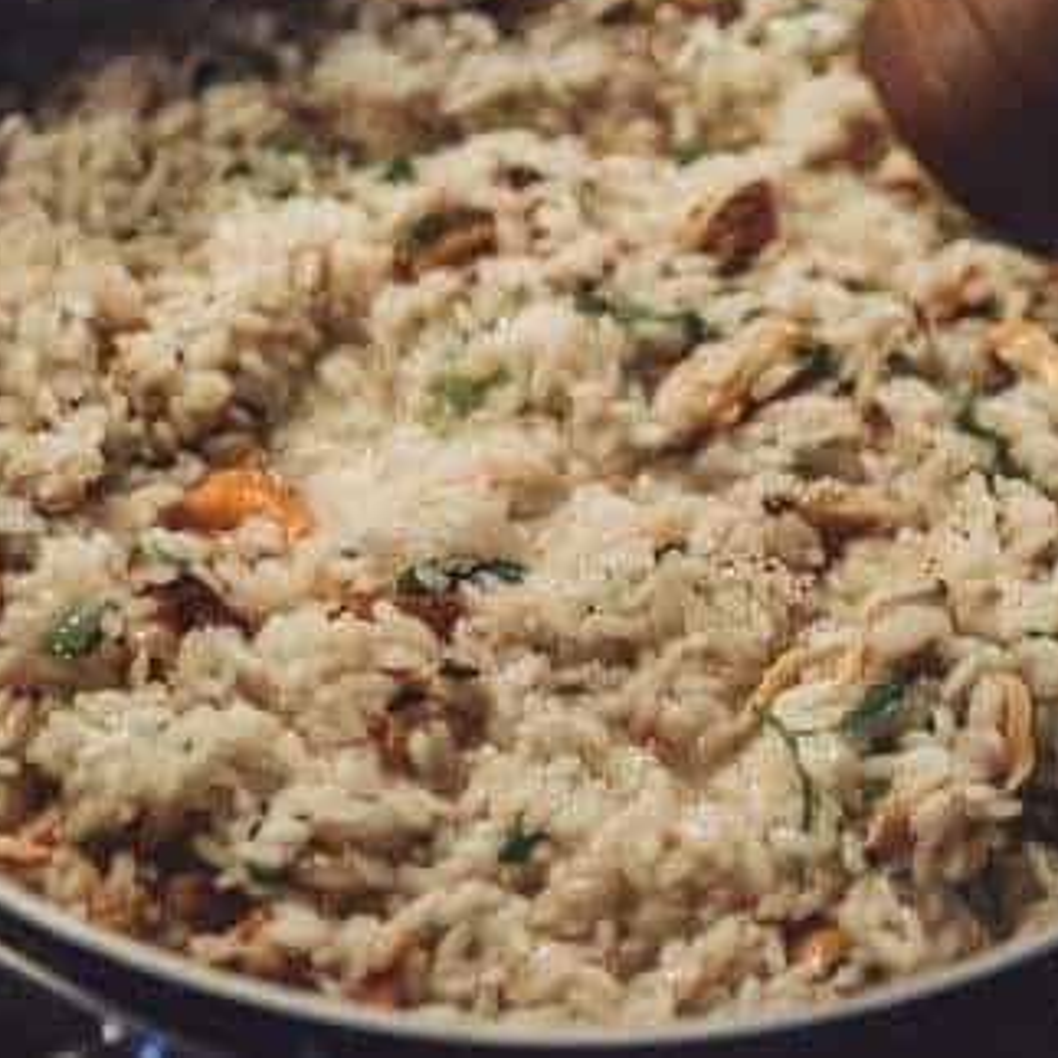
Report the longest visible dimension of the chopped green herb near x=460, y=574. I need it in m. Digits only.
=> 0.021
